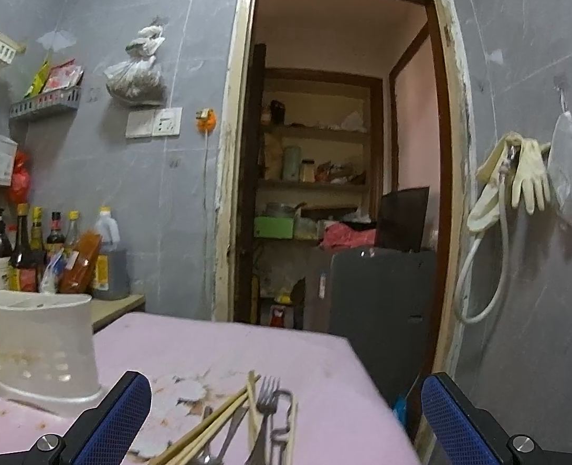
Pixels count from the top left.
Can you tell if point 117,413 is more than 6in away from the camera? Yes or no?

no

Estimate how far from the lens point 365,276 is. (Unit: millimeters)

1251mm

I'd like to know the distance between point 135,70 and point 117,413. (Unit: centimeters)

95.8cm

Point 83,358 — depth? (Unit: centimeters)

27.5cm

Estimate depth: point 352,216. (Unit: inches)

83.6in

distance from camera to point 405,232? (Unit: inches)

56.5in

